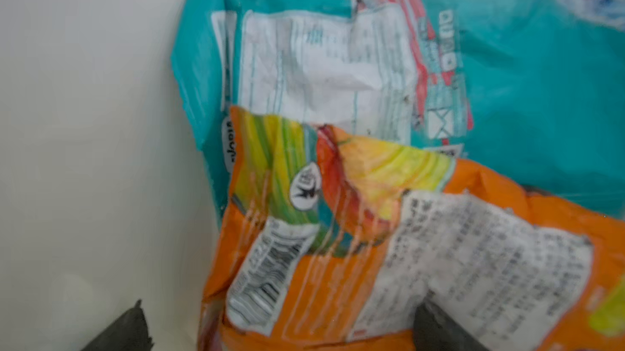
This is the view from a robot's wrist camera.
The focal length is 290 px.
distance from fingertips to the orange packet near 426,260 (cm)? Answer in JSON.
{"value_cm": 5.0}

up or down in the picture so the gripper points at the teal packet near 536,84
Answer in JSON.
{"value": "up"}

how far left or right do the fingers have to go to be in line with the teal packet near 536,84
(Unit: cm) Answer in JSON. Positive means left.
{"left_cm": -7.4}

How far off is the teal packet near 536,84 from whoever took this picture (cm)? Answer in JSON.
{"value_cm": 8.3}

